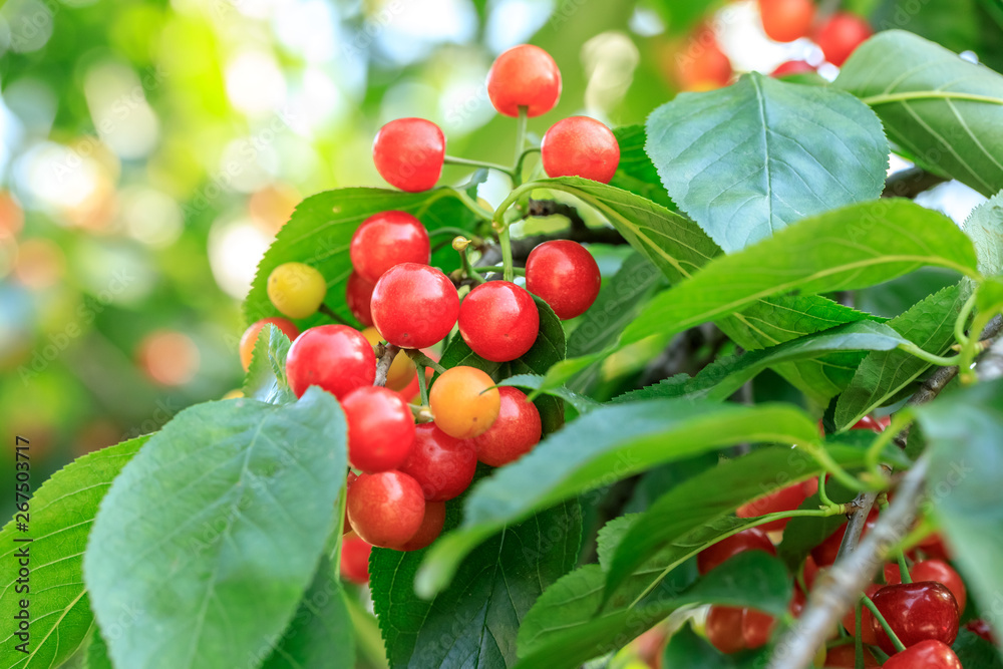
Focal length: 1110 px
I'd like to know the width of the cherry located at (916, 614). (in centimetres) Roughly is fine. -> 2 cm.
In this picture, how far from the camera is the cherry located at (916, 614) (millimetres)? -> 239 mm.
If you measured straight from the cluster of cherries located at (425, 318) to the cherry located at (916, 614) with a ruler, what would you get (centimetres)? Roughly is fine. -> 12 cm.
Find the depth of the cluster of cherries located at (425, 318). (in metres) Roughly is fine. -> 0.25 m.
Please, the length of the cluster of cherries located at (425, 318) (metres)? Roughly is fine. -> 0.12 m.
